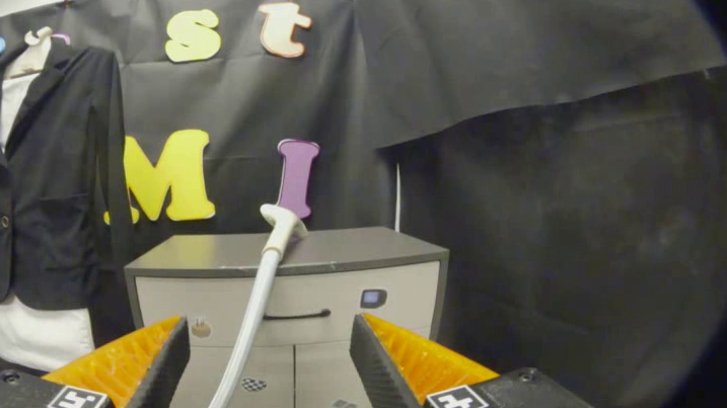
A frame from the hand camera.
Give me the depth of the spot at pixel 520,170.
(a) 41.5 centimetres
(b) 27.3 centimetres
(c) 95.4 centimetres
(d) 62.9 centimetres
(d) 62.9 centimetres
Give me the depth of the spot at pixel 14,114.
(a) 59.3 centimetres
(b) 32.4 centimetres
(b) 32.4 centimetres
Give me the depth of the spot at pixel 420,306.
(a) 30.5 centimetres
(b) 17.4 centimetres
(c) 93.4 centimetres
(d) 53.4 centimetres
(d) 53.4 centimetres
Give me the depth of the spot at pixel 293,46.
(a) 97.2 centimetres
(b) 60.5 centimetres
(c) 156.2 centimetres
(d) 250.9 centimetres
(a) 97.2 centimetres
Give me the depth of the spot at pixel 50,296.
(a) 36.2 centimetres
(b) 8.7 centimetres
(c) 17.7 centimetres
(a) 36.2 centimetres
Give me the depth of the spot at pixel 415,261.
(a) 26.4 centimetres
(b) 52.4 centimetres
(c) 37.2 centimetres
(b) 52.4 centimetres
